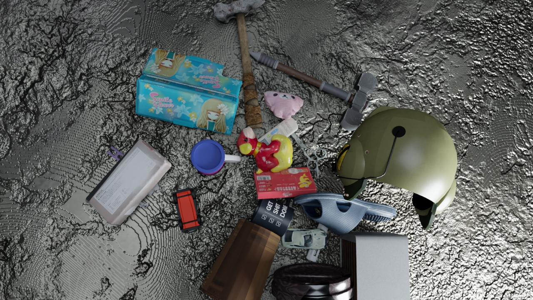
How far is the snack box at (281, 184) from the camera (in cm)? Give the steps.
Edge pixels: (255, 187), (313, 179)
Real size ≈ 13.3 cm
Apparent size = sqrt((313 - 255)^2 + (187 - 179)^2) = 59 px
Focal length ≈ 380 px
Depth = focal length * real size / apparent size = 380 * 13.3 / 59 = 85.7 cm
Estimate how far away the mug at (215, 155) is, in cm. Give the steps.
Edge pixels: (190, 157), (240, 157)
Real size ≈ 11.5 cm
Apparent size = 240 - 190 = 50 px
Depth = focal length * real size / apparent size = 380 * 11.5 / 50 = 87.4 cm
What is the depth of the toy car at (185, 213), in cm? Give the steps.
Edge pixels: (182, 189), (192, 231)
Real size ≈ 9.8 cm
Apparent size = sqrt((192 - 182)^2 + (231 - 189)^2) = 43 px
Depth = focal length * real size / apparent size = 380 * 9.8 / 43 = 86.6 cm
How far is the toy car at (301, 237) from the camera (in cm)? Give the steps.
Edge pixels: (281, 237), (326, 240)
Real size ≈ 10.3 cm
Apparent size = sqrt((326 - 281)^2 + (240 - 237)^2) = 45 px
Depth = focal length * real size / apparent size = 380 * 10.3 / 45 = 87.0 cm
